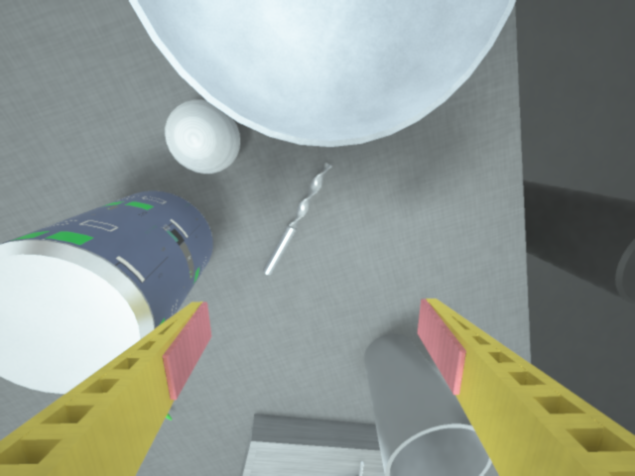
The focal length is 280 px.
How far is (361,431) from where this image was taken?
0.295 m

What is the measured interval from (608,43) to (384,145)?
1034 millimetres

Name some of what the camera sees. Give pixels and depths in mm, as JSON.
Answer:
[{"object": "can", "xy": [95, 286], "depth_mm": 108}, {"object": "cup", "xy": [417, 413], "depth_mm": 184}, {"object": "ball", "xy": [202, 137], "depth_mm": 156}]

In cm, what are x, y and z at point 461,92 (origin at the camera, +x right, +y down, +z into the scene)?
(10.3, -10.3, 20.2)

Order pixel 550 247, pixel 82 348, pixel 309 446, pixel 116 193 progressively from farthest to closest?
pixel 550 247 → pixel 309 446 → pixel 116 193 → pixel 82 348

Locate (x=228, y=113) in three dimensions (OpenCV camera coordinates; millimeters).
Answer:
(-43, -60, 137)

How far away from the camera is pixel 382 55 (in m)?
0.180

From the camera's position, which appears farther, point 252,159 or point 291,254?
point 291,254

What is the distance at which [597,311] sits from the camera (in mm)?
1087

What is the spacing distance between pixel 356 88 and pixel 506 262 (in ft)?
0.653

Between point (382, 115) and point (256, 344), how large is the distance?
0.213 metres

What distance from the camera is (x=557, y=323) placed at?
1088 mm

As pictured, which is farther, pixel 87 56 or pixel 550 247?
pixel 550 247

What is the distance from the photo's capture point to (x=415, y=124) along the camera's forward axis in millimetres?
206

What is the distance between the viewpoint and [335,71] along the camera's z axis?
0.604ft

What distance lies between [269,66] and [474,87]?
14.4cm

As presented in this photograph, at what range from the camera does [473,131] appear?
21.1 centimetres

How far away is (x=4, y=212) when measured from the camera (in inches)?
7.84
